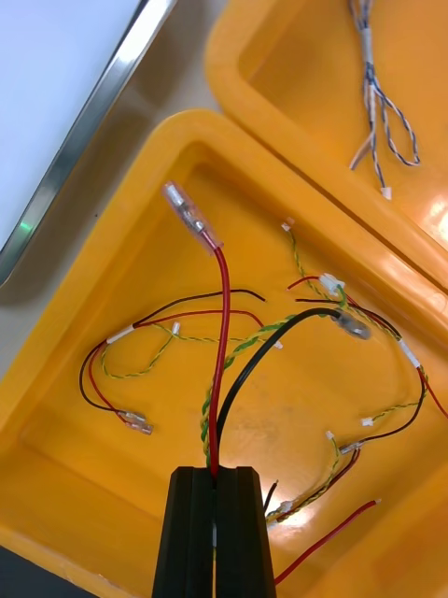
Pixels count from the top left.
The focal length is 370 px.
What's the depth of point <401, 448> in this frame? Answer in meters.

0.300 meters.

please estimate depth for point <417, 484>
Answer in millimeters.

310 millimeters.

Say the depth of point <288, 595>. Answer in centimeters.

34.5 centimeters.

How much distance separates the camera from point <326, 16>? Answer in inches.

8.5 inches.

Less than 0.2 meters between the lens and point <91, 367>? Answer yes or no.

No.

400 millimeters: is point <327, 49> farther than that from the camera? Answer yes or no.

No.

